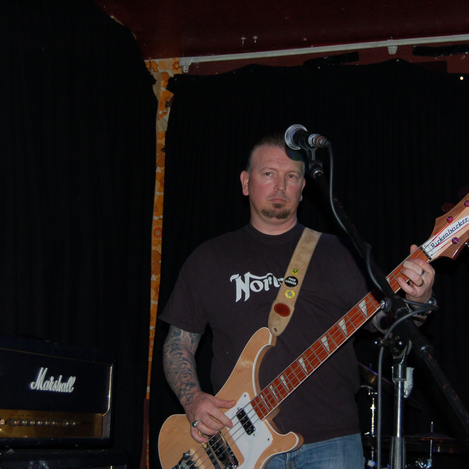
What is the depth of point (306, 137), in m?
1.924
